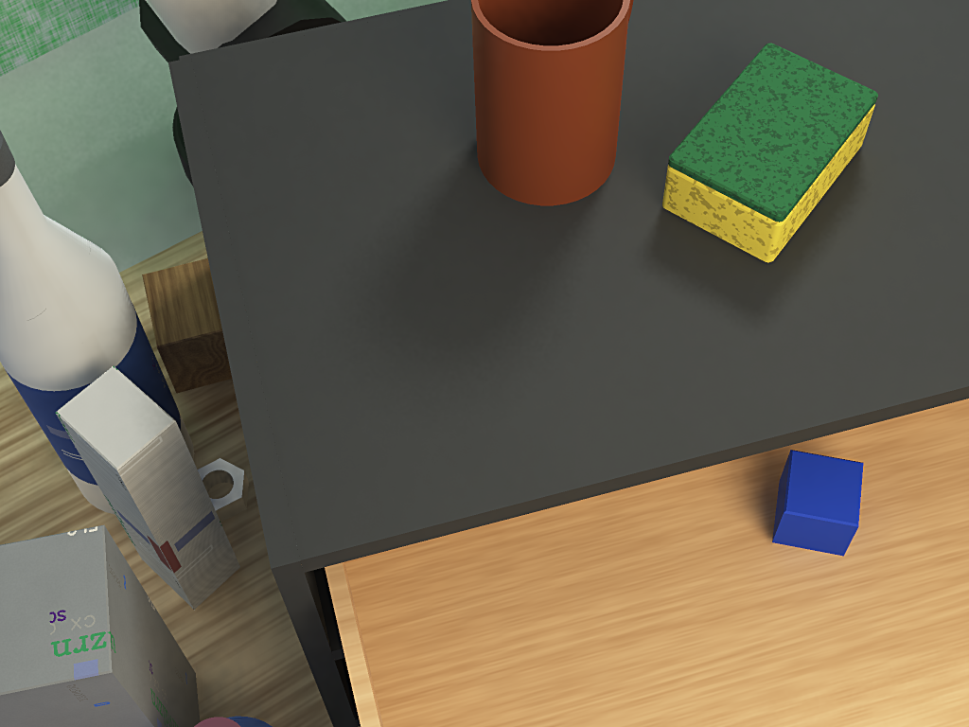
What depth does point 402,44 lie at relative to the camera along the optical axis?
714mm

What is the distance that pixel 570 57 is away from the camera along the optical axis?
567mm

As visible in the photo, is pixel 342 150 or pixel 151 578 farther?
pixel 151 578

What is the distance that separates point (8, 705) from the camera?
56.4cm

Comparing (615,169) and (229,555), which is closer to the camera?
(615,169)

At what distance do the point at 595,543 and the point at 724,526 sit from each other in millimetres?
67

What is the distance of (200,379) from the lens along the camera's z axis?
2.826ft

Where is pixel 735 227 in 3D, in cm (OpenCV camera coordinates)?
(12.0, -6.5, 62.2)

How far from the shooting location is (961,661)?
24.76 inches

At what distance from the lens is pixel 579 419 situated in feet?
1.915

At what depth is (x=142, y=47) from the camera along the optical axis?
1045 mm

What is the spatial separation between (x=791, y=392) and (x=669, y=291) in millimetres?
76

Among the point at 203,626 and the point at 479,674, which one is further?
the point at 203,626

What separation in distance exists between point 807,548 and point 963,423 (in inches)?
4.67

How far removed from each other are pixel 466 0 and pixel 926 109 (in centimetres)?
25.6

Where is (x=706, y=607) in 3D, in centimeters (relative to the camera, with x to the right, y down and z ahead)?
(11.0, 12.1, 64.7)

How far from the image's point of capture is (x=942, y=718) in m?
0.614
